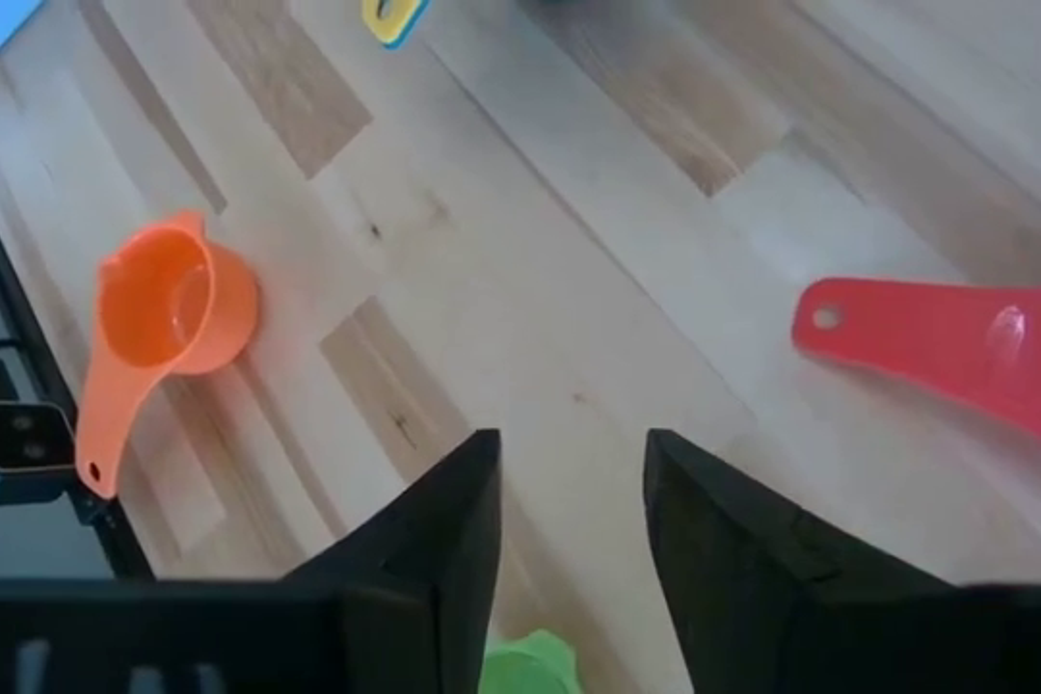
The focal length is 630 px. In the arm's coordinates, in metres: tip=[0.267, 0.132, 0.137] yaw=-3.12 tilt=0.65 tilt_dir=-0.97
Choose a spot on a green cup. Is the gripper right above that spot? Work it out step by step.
Green cup: pixel (529, 664)
Going straight down, the gripper lands at: (687, 458)
Offset right in the picture ≈ -0.058 m
Offset up in the picture ≈ -0.076 m
Picture right, in the arm's axes = (cos(yaw), sin(yaw)) = (cos(-3.12), sin(-3.12)) = (-1.000, -0.022)
Picture up, in the arm's axes = (-sin(yaw), cos(yaw)) = (0.022, -1.000)
Move = offset right × picture right + offset up × picture up = -0.058 × (-1.000, -0.022) + (-0.076) × (0.022, -1.000) = (0.056, 0.077) m
Target = tip + move = (0.267, 0.132) + (0.056, 0.077) = (0.323, 0.209) m
Distance to move = √(0.056² + 0.077²) = 0.095 m
Lined up (within 0.02 m)? 0.095 ≥ 0.02, so no
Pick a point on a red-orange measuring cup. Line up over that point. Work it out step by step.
Red-orange measuring cup: pixel (1016, 349)
Going straight down, the gripper lands at: (687, 458)
Offset right in the picture ≈ 0.104 m
Offset up in the picture ≈ 0.033 m
Picture right, in the arm's axes = (cos(yaw), sin(yaw)) = (cos(-3.12), sin(-3.12)) = (-1.000, -0.022)
Picture up, in the arm's axes = (-sin(yaw), cos(yaw)) = (0.022, -1.000)
Move = offset right × picture right + offset up × picture up = 0.104 × (-1.000, -0.022) + 0.033 × (0.022, -1.000) = (-0.103, -0.035) m
Target = tip + move = (0.267, 0.132) + (-0.103, -0.035) = (0.164, 0.097) m
Distance to move = √((-0.103)² + (-0.035)²) = 0.109 m
Lined up before moving (within 0.02 m)? 0.109 ≥ 0.02, so no
